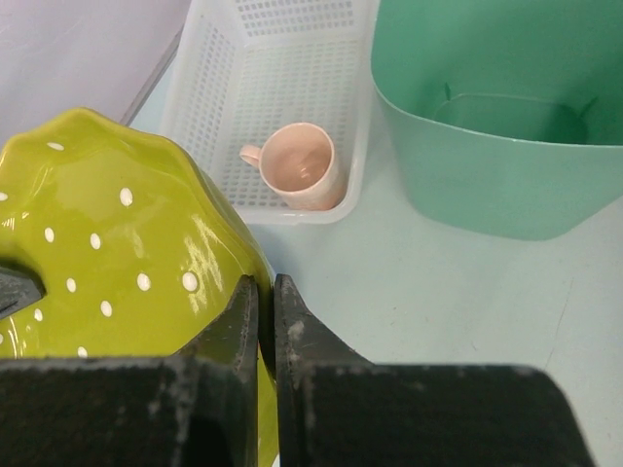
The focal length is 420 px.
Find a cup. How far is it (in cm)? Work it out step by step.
Pixel: (296, 162)
Opposite edges: (274, 190), (330, 138)
Size in pixels = √((330 − 274)² + (190 − 138)²) = 76 px
True size ≈ 8.8 cm
Distance from the camera = focal length × true size ÷ size in pixels = 420 × 8.8 ÷ 76 = 48.6 cm
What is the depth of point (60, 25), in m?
0.614
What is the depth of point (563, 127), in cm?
46.7
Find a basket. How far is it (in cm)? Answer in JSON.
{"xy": [271, 72], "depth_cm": 63.0}
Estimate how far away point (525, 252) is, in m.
0.452
